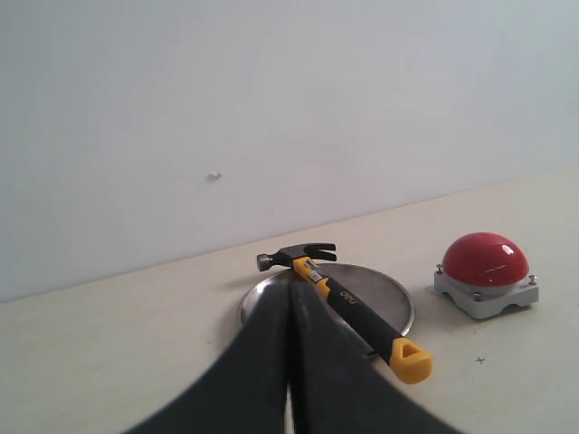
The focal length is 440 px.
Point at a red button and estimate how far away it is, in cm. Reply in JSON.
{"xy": [481, 258], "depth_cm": 48.7}
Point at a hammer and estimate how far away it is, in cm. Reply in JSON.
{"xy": [407, 359], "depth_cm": 31.7}
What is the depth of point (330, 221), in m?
0.783
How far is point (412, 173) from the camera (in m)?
0.813
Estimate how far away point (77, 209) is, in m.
0.631
